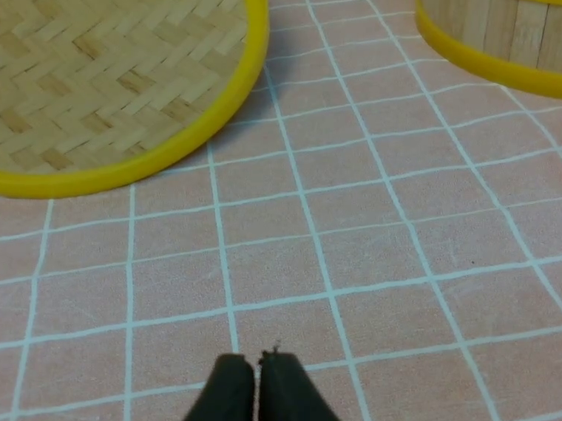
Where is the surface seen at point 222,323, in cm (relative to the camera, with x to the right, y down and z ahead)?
(-2.7, 5.2, 30.7)

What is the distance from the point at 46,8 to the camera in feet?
1.610

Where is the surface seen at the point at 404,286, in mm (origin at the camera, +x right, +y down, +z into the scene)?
(58, 36, 317)

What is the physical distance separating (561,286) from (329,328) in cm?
10.7

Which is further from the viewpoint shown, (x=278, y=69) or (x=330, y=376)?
(x=278, y=69)

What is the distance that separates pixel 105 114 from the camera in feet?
1.430

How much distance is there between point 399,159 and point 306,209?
0.220 ft

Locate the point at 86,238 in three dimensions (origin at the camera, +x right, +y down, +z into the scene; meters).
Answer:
(-0.106, 0.015, 0.358)

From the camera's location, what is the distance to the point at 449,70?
463 millimetres

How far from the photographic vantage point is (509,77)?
0.438m

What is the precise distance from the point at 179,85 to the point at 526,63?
0.218m

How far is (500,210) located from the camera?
353mm

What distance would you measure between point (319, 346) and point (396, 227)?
0.086 m

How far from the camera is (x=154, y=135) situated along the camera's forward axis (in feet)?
1.354

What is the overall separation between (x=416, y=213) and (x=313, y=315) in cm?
8.8

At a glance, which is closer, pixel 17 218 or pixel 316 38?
pixel 17 218

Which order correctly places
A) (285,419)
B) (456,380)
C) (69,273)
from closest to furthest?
(285,419) → (456,380) → (69,273)

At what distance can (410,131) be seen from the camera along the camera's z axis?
1.354ft

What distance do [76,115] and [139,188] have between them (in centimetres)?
8.5

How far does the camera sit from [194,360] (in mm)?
292

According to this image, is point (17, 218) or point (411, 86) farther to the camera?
point (411, 86)

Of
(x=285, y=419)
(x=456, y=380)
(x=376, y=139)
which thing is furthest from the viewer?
(x=376, y=139)

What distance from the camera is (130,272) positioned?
336 mm
